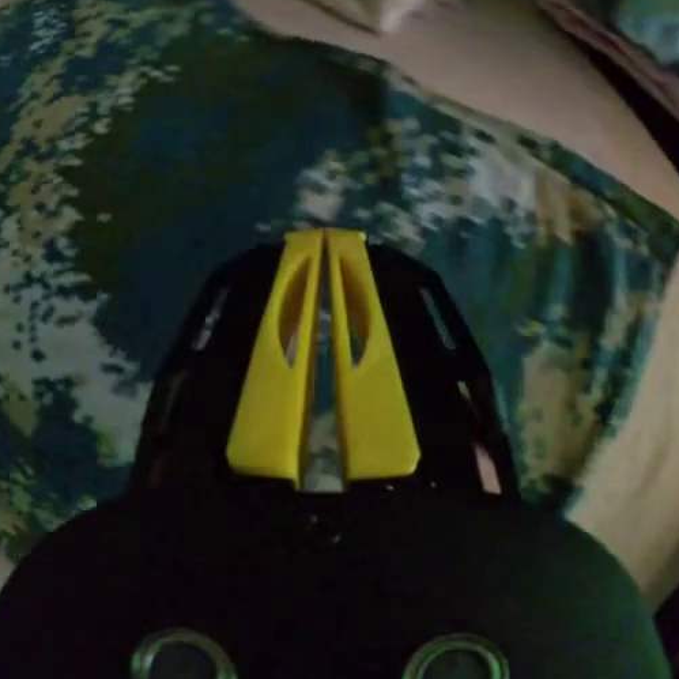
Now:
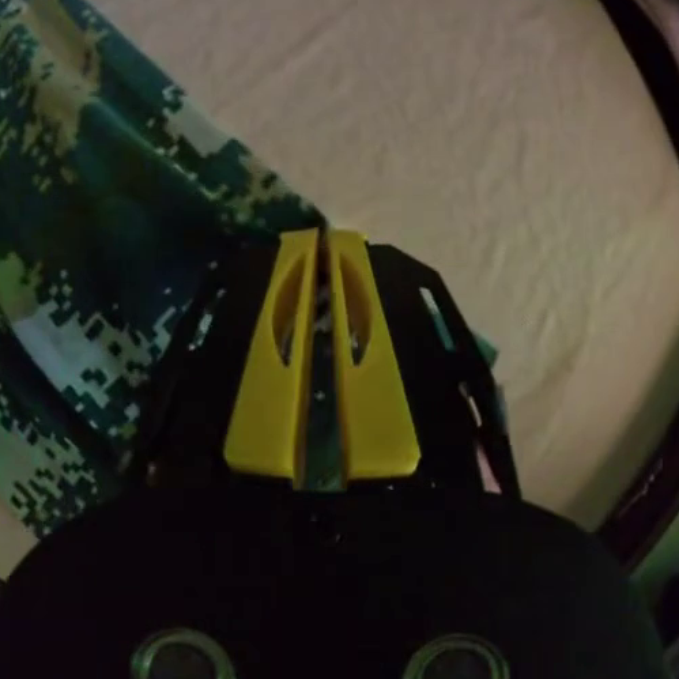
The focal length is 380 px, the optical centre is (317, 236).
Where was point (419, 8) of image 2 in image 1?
[504, 197]
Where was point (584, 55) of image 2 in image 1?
[638, 184]
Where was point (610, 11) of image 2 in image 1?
[648, 122]
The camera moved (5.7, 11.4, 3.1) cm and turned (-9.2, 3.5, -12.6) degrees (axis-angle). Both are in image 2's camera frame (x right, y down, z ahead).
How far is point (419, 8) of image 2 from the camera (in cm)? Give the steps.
Match in image 1: (504, 197)
Lens distortion: too large to triangulate
Estimated depth: about 22.7 cm
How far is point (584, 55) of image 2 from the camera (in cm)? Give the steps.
Match in image 1: (638, 184)
Lens distortion: too large to triangulate
Estimated depth: about 23.3 cm
